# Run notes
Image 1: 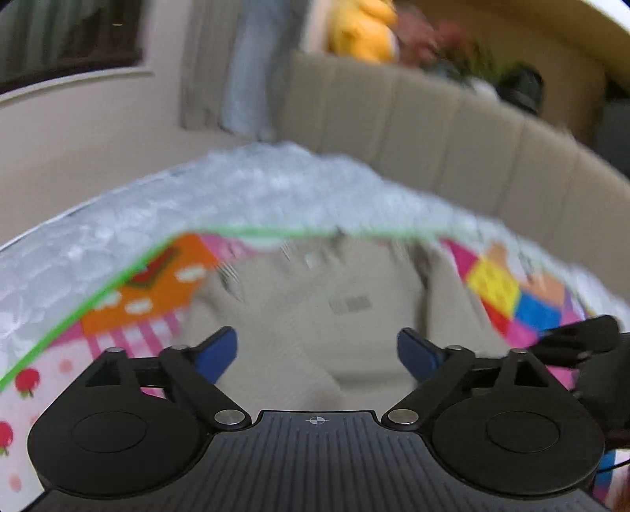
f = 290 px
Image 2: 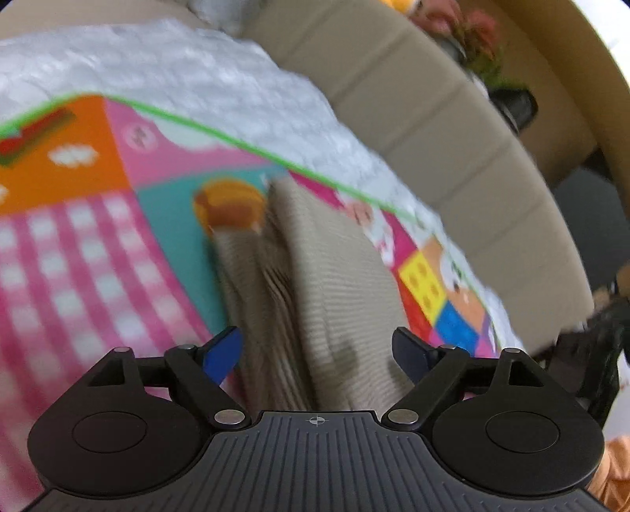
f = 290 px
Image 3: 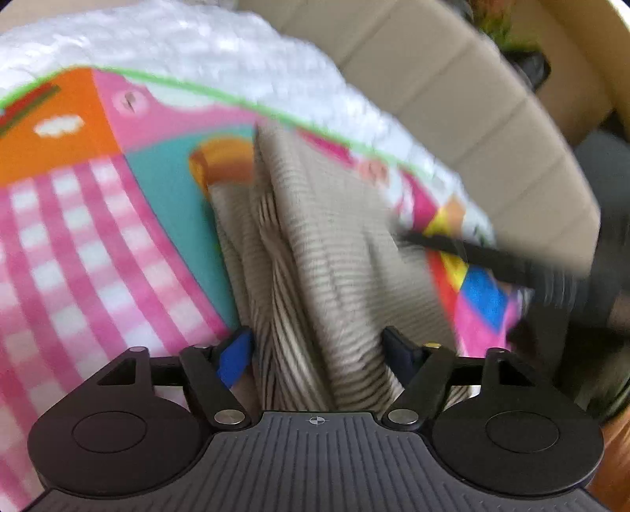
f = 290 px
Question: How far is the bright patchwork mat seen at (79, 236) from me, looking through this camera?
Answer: 12.3 cm

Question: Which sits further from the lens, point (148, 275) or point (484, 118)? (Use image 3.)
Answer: point (484, 118)

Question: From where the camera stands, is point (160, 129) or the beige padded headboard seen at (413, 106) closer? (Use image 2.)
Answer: point (160, 129)

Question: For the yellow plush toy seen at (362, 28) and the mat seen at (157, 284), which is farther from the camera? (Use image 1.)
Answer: the yellow plush toy

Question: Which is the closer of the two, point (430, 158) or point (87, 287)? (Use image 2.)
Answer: point (87, 287)

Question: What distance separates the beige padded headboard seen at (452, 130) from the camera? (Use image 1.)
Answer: 65.3 cm

